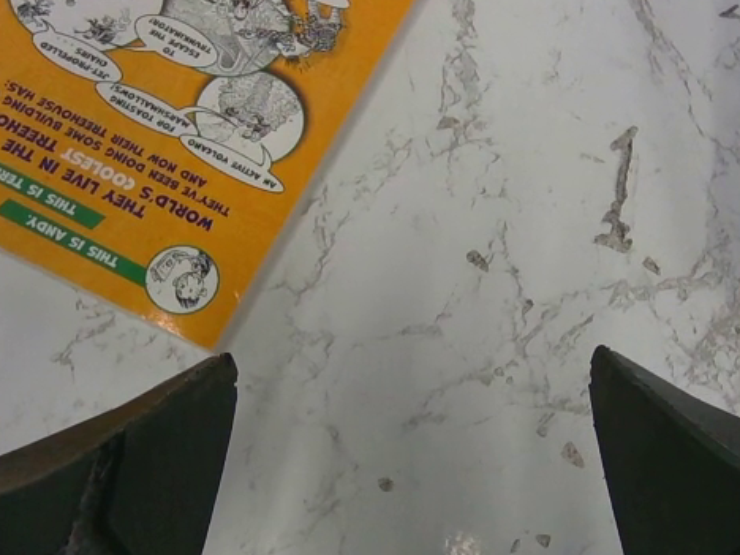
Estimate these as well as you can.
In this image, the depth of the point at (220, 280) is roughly 21.0 centimeters.
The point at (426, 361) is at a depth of 23.6 centimeters.
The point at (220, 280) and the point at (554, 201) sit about 14.2 centimeters from each other.
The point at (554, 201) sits 26.2 centimeters from the camera.
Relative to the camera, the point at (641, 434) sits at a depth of 11.1 centimeters.
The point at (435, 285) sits 24.4 centimeters from the camera.
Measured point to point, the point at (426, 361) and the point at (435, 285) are 3.0 centimeters apart.
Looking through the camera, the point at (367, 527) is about 21.8 centimeters away.
